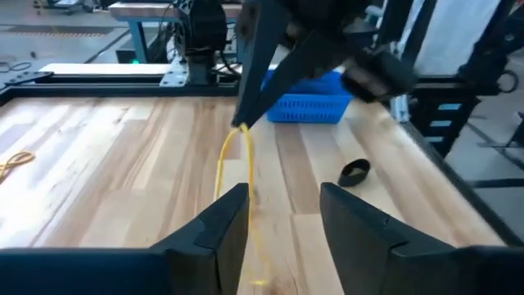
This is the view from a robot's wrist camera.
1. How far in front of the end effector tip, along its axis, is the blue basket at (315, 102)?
about 33.5 centimeters
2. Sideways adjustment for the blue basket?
right 7.3 centimeters
